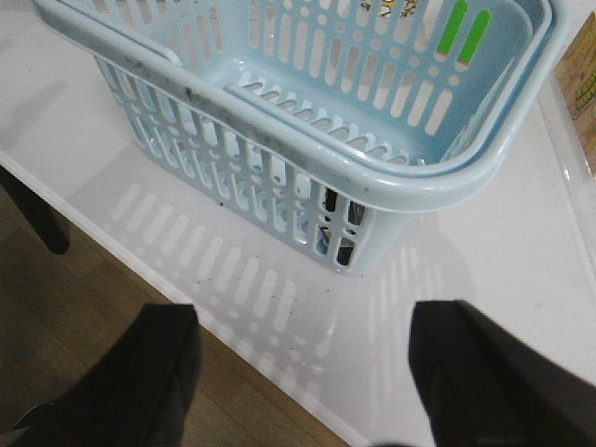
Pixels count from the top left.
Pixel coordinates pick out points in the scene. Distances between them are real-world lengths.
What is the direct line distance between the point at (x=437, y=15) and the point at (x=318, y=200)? about 19.9 centimeters
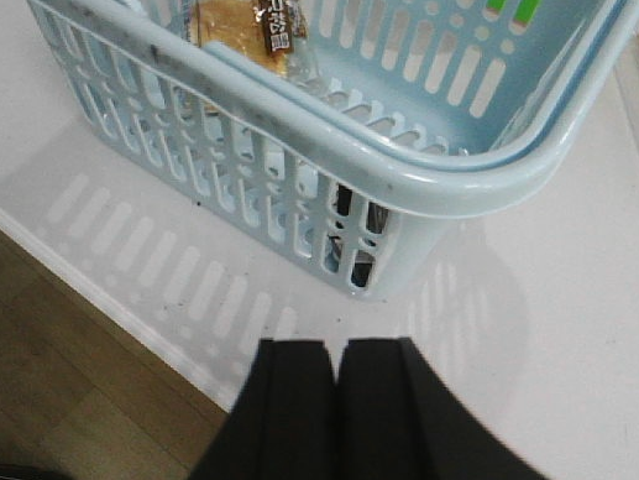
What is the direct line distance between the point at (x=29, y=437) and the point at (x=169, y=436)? about 23.8 centimeters
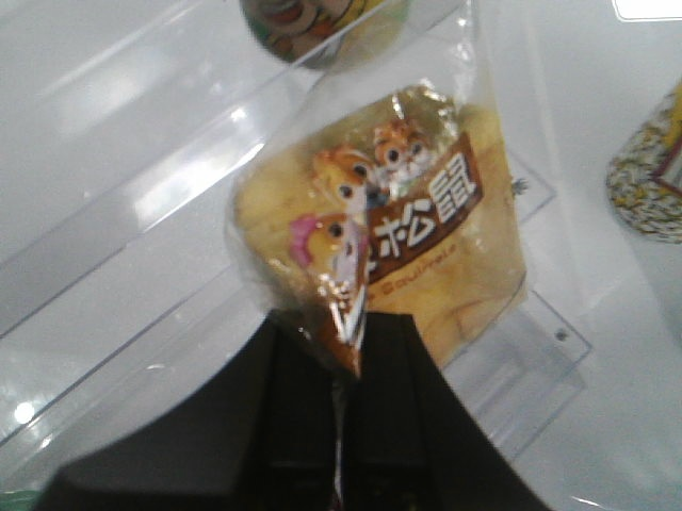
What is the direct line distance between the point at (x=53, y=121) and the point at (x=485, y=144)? about 40.2 centimeters
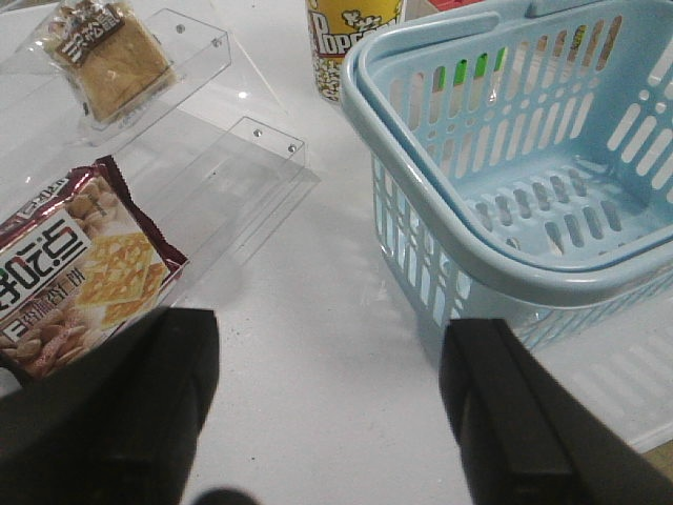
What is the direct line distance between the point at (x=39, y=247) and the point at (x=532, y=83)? about 39.9 centimeters
